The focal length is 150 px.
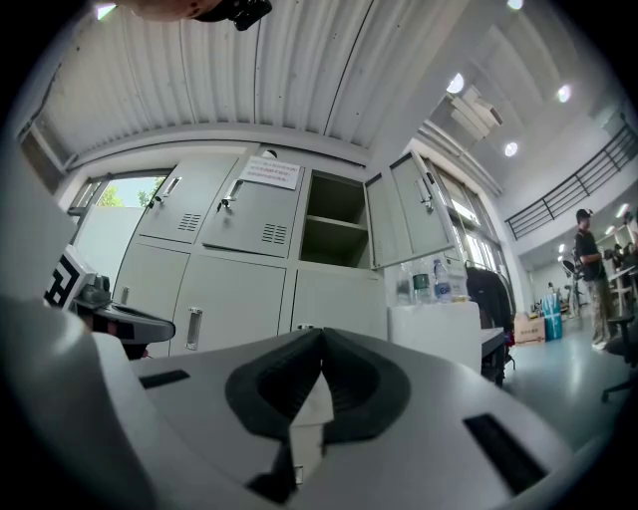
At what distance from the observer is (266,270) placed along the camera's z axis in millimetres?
401

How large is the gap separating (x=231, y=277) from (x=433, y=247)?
54.4 centimetres

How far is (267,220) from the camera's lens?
45.6 centimetres

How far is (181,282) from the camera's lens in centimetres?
32.7

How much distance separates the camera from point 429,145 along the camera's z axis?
264.9 centimetres

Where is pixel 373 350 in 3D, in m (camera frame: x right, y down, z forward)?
(0.027, 0.049, 0.067)

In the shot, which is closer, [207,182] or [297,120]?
[207,182]

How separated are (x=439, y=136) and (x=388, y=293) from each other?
166.76 inches

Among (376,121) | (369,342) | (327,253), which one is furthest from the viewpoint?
(376,121)

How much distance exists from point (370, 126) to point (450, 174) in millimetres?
3767

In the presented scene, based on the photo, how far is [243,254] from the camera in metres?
0.401

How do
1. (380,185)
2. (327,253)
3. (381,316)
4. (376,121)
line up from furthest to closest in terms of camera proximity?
(376,121), (327,253), (380,185), (381,316)

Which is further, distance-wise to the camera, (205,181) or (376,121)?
(376,121)

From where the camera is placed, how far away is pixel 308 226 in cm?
60.4

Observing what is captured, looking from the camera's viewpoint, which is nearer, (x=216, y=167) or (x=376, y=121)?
(x=216, y=167)

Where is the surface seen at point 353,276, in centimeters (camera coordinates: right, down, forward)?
(10.0, 6.8, 45.5)

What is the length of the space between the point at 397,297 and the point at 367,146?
1644 mm

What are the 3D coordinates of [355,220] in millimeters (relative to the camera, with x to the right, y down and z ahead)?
(185, -183, 793)

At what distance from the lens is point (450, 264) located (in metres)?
1.243

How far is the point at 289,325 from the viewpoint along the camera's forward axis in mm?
361

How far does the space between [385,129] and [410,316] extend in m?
1.573

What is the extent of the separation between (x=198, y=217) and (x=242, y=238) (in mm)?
184

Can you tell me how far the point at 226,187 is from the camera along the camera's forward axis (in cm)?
46.9
